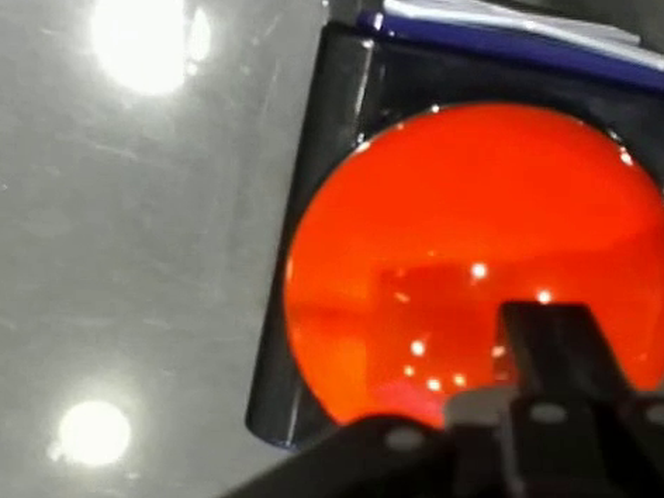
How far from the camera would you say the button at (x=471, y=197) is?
Somewhere near 0.202 meters.

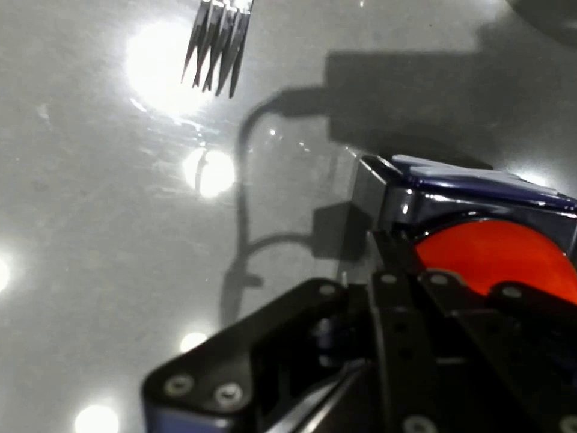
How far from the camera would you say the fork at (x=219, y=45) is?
Somewhere near 0.234 meters.

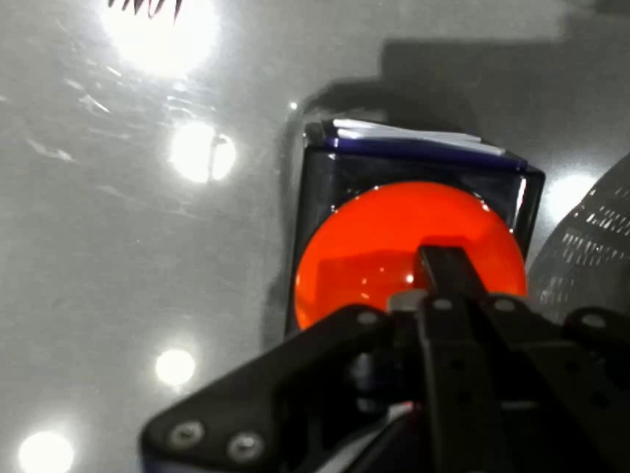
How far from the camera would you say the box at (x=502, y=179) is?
Somewhere near 0.200 meters.

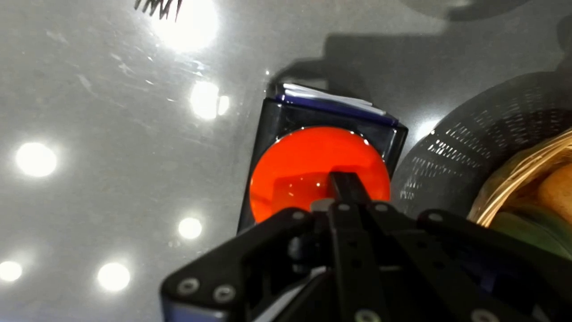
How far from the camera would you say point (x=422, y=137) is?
Somewhere near 0.289 meters.

